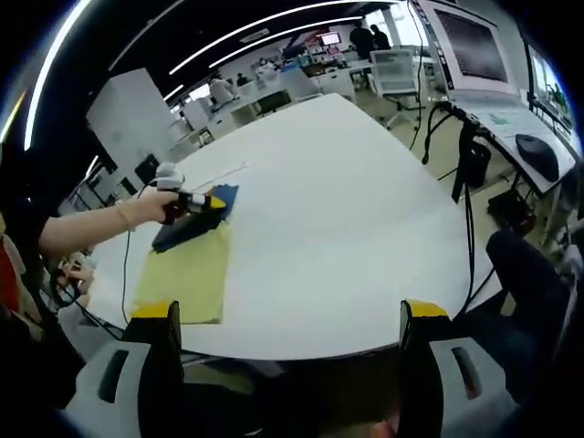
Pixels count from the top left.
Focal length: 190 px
Input: depth from camera for point (454, 213)
[centimetres] Answer in a sentence.
Output: Measured from the camera, point (454, 213) is 23.6 cm away.
Input: Depth to point (369, 347), please. [centimetres] Answer in a sentence.
Output: Along the camera's viewing axis, point (369, 347) is 17.9 cm out.
Input: distance from camera to point (206, 75)? [centimetres] Answer in a sentence.
Output: The photo places point (206, 75) at a depth of 451.5 cm.
Input: Point (213, 223) vs point (261, 79): is the first one nearer the camera? Answer yes or no.
Output: yes
Input: Does point (282, 69) or point (304, 138) sit farther from the camera? Answer in a sentence.
Output: Comparing point (304, 138) and point (282, 69), the more distant object is point (282, 69).
